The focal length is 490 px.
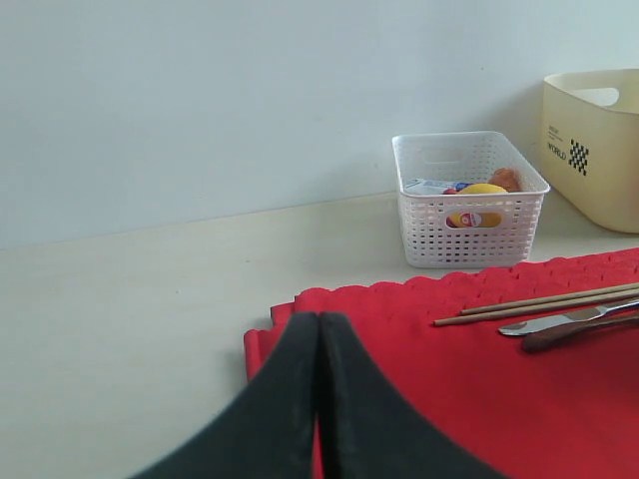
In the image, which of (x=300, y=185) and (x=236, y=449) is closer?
(x=236, y=449)

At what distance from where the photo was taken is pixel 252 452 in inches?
2.48

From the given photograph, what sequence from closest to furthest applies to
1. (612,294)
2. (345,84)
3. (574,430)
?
(574,430), (612,294), (345,84)

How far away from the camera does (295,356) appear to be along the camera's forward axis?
0.303 ft

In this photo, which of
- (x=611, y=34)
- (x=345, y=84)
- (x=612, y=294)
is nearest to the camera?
(x=612, y=294)

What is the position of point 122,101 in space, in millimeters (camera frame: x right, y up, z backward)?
(-244, 145, -620)

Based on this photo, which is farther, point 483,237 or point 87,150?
point 87,150

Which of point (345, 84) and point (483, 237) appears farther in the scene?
point (345, 84)

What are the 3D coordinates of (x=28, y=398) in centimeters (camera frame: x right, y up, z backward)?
(-24.2, -15.2, -41.5)

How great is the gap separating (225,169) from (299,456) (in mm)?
650

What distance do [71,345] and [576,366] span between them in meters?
0.447

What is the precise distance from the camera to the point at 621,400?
360 mm

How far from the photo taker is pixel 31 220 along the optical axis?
0.656 m

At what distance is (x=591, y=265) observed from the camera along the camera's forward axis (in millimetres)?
514

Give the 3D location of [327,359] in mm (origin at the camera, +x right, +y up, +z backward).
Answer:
(2, -27, -93)

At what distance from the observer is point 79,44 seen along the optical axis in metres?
0.581

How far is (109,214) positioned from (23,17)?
25.5cm

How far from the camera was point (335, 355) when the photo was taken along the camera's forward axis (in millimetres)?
93

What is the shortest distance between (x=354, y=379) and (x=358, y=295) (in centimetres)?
40.7

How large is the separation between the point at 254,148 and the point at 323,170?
0.364ft

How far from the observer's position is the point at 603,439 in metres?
0.328

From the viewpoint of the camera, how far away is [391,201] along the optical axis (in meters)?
0.740

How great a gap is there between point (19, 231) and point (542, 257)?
662 mm
